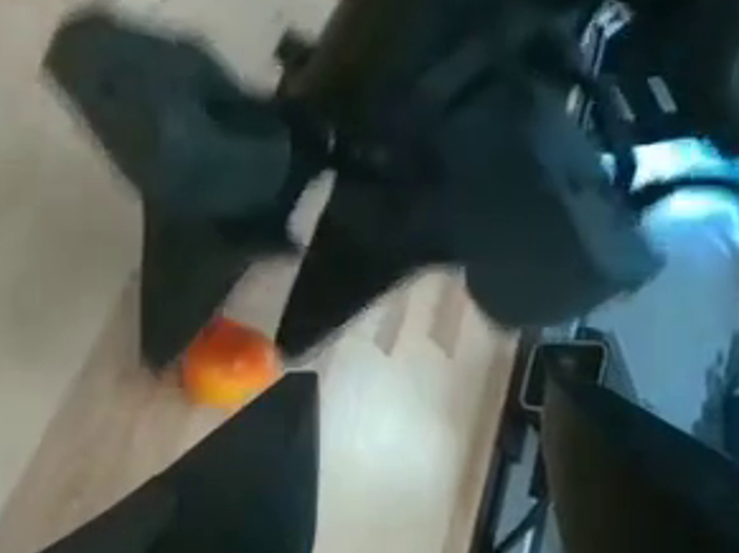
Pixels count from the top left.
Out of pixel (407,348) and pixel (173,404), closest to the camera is pixel (173,404).
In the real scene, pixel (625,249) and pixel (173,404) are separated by 0.16 m, point to point.
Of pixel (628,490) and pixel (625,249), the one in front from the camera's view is pixel (628,490).
